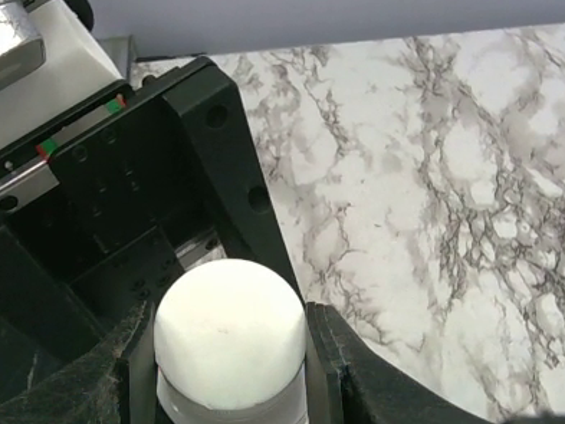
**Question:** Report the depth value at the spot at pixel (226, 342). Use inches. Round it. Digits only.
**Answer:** 5

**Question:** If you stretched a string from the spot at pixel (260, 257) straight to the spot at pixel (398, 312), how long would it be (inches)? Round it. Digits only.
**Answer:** 12

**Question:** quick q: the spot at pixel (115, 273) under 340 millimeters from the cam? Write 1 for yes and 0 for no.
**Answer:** 1

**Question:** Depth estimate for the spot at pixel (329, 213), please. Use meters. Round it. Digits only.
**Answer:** 0.54

